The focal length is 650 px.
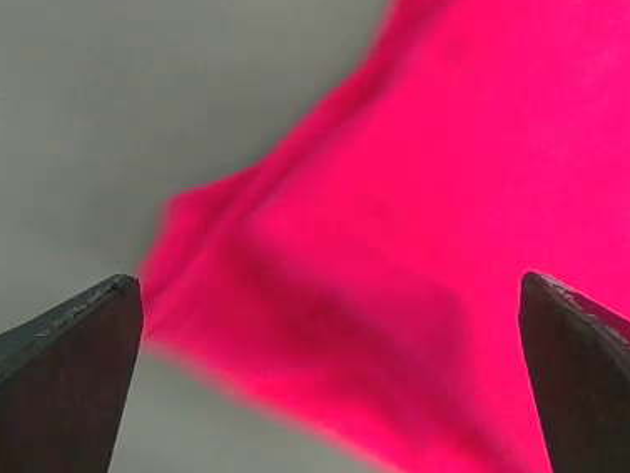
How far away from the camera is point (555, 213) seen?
0.201 meters

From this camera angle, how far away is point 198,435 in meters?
0.219

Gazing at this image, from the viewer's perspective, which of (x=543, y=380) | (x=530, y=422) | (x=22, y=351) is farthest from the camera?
(x=530, y=422)

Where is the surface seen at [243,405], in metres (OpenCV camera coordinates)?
(-0.024, 0.056, 0.219)

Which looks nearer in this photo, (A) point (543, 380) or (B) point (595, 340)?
(B) point (595, 340)

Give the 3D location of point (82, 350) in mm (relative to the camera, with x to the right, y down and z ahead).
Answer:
(-42, 20, 119)

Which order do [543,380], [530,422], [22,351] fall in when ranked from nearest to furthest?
[22,351], [543,380], [530,422]

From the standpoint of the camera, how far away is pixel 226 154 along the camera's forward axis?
8.43 inches

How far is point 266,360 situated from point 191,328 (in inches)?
1.01

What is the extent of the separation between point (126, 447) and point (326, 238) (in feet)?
0.317

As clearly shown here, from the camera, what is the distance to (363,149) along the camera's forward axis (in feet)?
0.666

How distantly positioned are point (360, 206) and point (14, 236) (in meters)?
0.113

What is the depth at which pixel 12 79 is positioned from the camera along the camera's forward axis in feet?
0.690

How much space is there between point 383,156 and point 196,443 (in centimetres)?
11.3

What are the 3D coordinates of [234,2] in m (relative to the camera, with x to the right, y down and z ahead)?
(-0.026, -0.077, 0.211)

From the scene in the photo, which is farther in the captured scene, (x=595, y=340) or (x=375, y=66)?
(x=375, y=66)

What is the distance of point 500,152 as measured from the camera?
0.203 m

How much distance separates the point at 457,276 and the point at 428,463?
6.1 cm

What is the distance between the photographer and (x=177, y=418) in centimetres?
21.9

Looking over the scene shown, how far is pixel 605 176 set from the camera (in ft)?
0.651

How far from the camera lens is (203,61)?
8.35 inches

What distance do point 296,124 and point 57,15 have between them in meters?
0.085
